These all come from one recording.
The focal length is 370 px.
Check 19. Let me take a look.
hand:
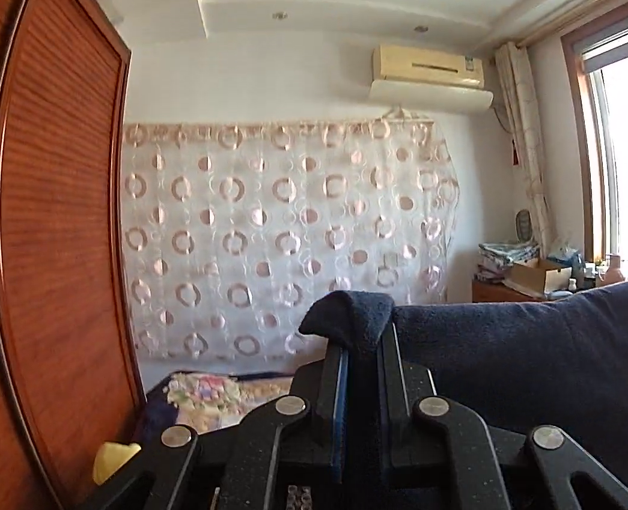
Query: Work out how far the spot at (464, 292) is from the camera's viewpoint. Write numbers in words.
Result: Two hundred thirty-nine centimetres
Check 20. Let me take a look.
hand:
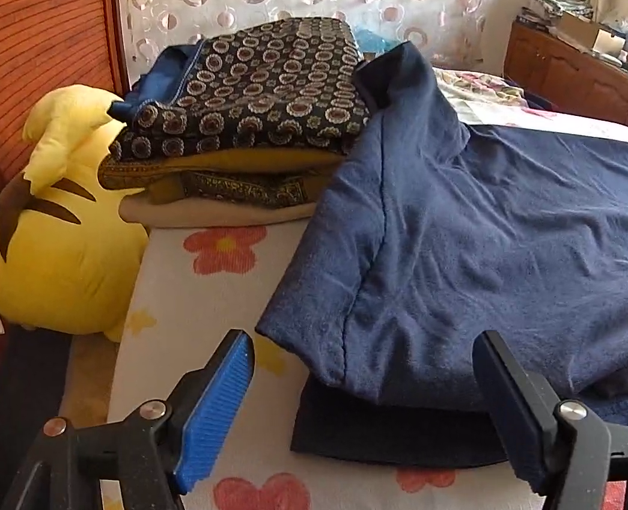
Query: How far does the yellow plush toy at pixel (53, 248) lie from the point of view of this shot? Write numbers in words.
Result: Thirty-four centimetres
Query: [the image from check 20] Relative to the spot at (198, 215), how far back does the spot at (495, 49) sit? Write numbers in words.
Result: One hundred fifty-nine centimetres
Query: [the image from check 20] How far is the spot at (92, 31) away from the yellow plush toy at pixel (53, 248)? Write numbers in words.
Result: Eighty-six centimetres
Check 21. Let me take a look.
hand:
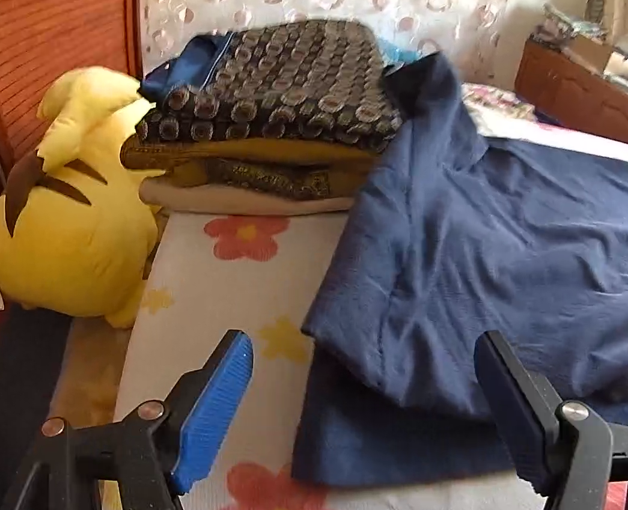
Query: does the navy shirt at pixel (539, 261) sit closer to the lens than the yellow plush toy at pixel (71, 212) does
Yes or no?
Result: Yes
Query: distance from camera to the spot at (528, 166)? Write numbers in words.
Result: Thirty-one centimetres
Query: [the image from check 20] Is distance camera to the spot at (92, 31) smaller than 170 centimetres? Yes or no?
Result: Yes
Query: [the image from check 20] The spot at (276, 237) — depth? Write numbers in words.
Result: Twenty-three centimetres
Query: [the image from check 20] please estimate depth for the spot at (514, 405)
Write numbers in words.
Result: Seven centimetres
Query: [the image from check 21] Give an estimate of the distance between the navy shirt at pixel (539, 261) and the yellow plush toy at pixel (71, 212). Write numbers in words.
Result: Forty-four centimetres
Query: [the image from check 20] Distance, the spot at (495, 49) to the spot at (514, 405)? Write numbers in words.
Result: Two hundred forty-two centimetres
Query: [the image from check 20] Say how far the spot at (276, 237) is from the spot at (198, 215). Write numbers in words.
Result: Five centimetres
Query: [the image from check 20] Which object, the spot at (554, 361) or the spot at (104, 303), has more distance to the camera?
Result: The spot at (104, 303)
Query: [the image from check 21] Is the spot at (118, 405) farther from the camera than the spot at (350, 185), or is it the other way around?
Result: The spot at (350, 185)
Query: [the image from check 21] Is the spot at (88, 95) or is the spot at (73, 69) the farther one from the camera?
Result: The spot at (73, 69)
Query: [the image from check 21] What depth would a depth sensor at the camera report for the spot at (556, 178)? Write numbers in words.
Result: Thirty centimetres
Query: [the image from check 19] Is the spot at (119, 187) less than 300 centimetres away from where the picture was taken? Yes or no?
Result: Yes
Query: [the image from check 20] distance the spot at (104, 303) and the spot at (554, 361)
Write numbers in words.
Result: Forty-four centimetres
